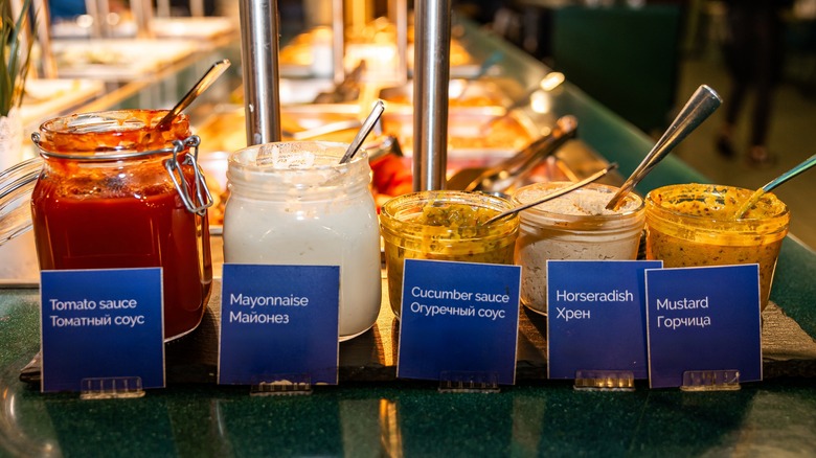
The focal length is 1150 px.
The jar rim @ 113,130 is how far from the condiment jar @ 126,204? Answer: 1.9 inches
How far away does the jar rim @ 113,130 sit from the point where this was shot? Answer: 28.0 inches
How far is the condiment jar @ 126,204 from me, looking through this camera? Answer: 27.9 inches
What's the z-distance of the blue label card @ 102,326 from the camera? Answer: 27.7 inches
Work out how far the mayonnaise jar @ 308,219 is from the camera's viewpoint. Answer: 28.1 inches
Could you tell me how far apart the blue label card @ 102,326 and the mayonnaise jar @ 308,219 really are? Answer: 5.6 inches
Please tell me the depth of the label holder stand @ 111,388 as seen from the camera. Answer: 28.2 inches
